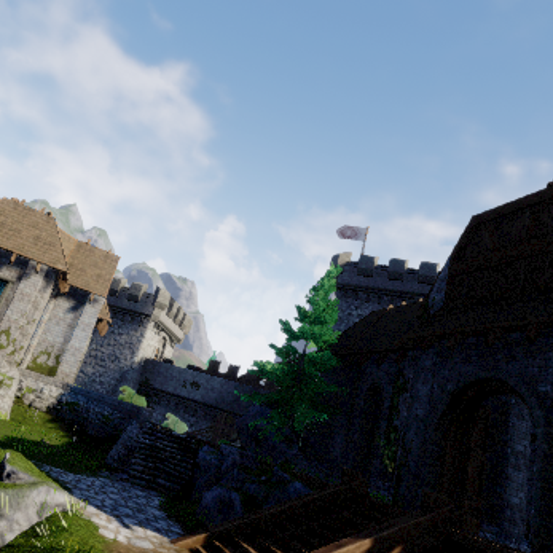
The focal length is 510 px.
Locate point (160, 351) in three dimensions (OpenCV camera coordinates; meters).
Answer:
(-13.12, 8.06, 56.06)

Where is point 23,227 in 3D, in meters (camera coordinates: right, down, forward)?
(-14.25, -2.80, 26.95)

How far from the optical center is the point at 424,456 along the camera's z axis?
15.5 meters

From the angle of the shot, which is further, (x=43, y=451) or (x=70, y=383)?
(x=70, y=383)

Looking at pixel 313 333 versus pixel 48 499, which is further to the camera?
pixel 313 333

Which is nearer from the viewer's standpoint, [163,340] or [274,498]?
[274,498]

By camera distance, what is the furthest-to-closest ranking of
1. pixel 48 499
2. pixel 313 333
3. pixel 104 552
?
pixel 313 333, pixel 48 499, pixel 104 552

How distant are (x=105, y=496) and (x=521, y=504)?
1210 cm

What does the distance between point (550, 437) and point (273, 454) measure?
44.3 ft

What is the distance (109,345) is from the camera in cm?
5033

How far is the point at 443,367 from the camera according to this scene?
16.0 meters

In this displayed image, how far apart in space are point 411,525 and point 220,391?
3896cm

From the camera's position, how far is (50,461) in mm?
16928

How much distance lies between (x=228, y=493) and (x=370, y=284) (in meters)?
33.3

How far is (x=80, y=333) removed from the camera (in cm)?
2934

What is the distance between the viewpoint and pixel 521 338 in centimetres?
1389

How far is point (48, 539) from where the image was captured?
385 inches

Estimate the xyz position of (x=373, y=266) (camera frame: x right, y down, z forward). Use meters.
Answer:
(8.12, -1.05, 45.63)

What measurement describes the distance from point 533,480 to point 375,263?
83.6 feet

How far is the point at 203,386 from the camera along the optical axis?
48.7 metres

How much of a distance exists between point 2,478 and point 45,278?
700 inches

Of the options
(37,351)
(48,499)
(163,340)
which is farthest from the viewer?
(163,340)

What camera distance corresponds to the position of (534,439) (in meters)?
22.6
